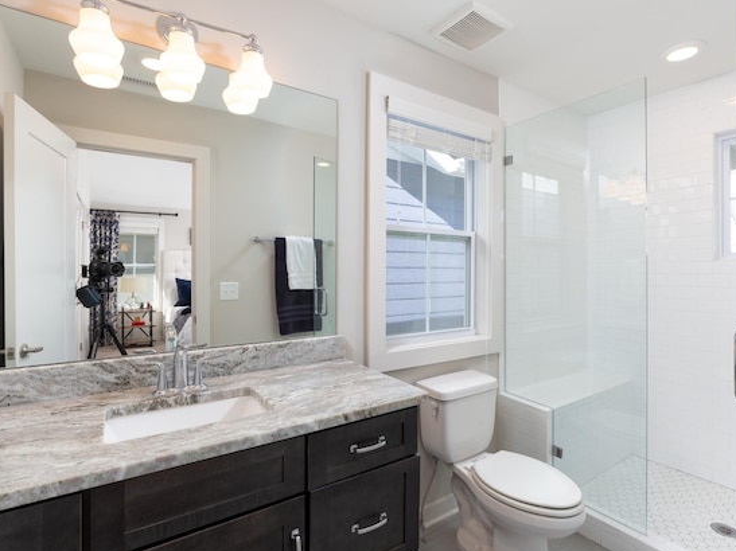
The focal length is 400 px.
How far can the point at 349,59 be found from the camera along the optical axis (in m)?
1.78

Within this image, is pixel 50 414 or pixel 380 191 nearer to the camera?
pixel 50 414

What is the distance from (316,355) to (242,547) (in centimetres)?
79

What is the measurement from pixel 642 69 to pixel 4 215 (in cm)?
296

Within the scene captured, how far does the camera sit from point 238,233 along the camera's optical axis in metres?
1.57

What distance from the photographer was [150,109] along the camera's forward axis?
1.37 m

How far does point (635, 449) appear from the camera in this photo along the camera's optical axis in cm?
203

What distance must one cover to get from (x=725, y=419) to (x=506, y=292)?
1.45 metres

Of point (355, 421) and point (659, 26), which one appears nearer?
point (355, 421)

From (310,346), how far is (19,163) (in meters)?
1.11

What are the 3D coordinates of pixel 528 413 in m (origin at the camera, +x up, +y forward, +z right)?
(-0.76, 2.16, 0.88)

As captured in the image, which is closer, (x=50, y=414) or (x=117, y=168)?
(x=50, y=414)

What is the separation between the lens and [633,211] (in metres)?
2.07

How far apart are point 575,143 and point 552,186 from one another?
275 millimetres

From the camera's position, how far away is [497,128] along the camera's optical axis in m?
2.31

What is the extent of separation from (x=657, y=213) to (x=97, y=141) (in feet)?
9.89

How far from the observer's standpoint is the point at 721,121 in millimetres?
2279

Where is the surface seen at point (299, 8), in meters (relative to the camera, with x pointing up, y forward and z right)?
(1.09, 1.64, -0.28)

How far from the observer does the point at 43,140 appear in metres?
1.22

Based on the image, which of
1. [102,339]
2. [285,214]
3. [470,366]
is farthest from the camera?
[470,366]

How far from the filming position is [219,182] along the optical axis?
1.52m

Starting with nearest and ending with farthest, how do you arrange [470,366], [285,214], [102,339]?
[102,339] → [285,214] → [470,366]

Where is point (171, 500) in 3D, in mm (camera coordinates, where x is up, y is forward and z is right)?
(-489, 875, -425)
